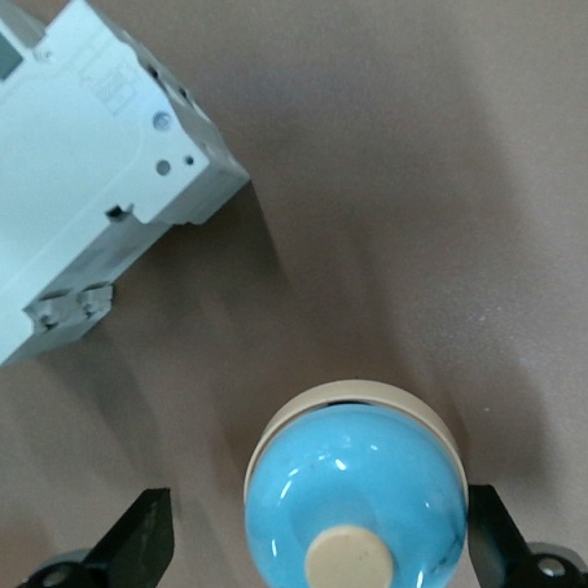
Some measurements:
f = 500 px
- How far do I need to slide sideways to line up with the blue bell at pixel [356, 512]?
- right by 1.1 cm
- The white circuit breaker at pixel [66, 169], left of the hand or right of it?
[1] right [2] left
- [2]
